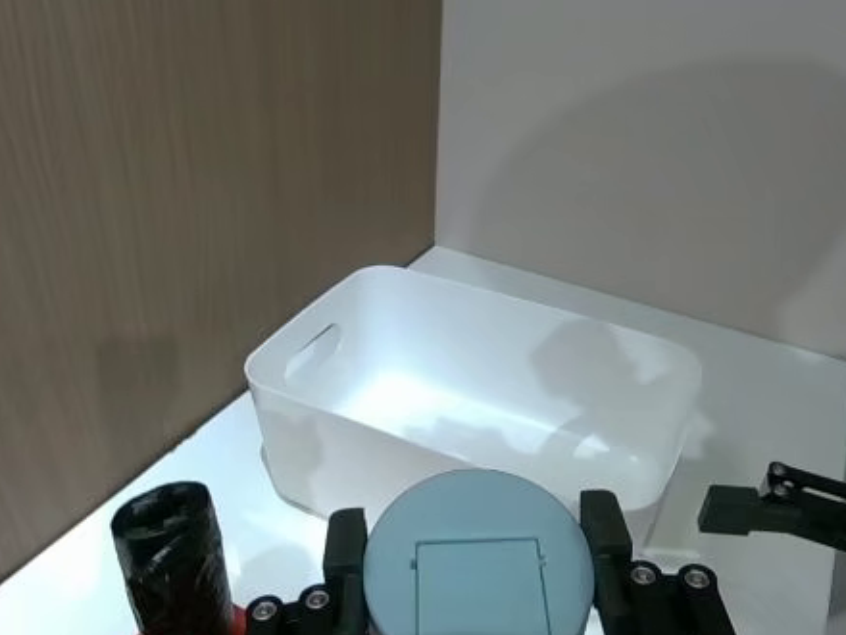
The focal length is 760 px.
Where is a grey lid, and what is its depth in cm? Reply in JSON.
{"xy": [475, 562], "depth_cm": 16.6}
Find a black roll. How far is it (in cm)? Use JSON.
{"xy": [168, 541], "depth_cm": 34.2}
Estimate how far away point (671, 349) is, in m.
0.567
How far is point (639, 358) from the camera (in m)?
0.590
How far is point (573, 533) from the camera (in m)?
0.168
